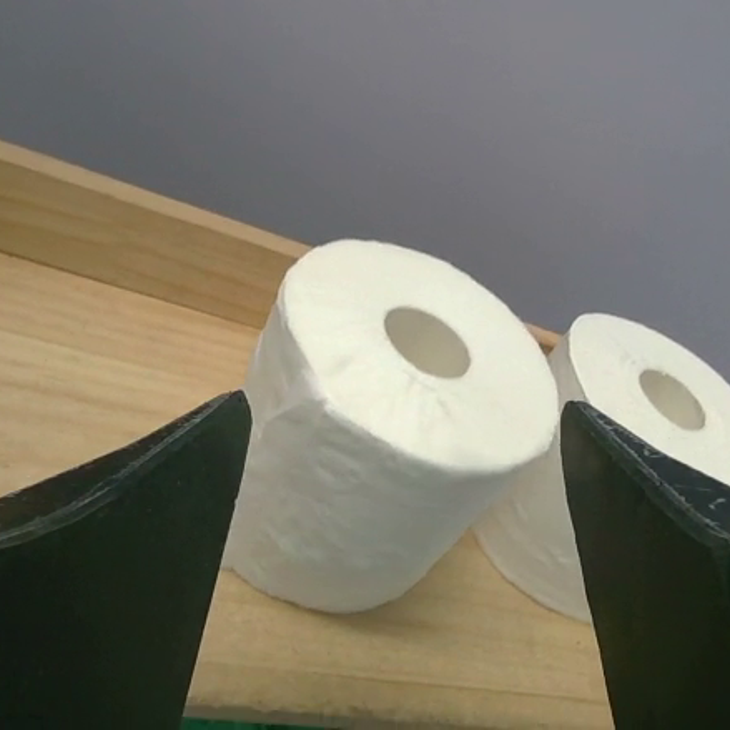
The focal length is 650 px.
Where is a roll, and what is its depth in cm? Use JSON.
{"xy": [403, 389], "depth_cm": 21.0}
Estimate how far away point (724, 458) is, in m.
0.273
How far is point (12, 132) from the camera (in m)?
0.417
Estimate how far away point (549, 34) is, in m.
0.407
